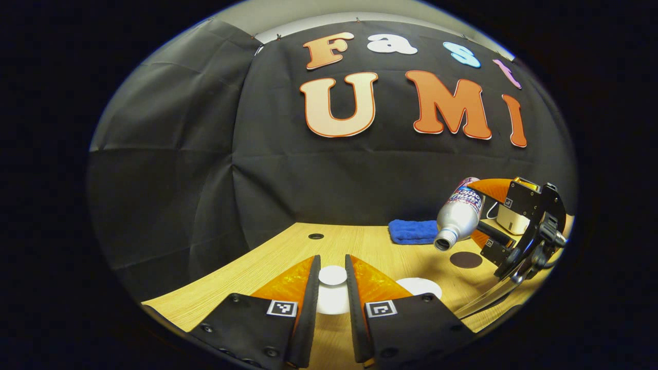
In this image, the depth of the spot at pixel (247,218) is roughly 67.3 cm.
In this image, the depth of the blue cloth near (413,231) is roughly 49.4 cm.
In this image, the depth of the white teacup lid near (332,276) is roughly 10.8 cm.
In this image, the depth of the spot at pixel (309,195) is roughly 68.4 cm.
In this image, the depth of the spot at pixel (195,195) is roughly 42.8 cm.
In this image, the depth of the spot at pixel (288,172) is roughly 66.7 cm.
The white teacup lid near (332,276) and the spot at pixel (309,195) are 58.4 cm apart.
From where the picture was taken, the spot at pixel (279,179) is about 67.2 cm away.
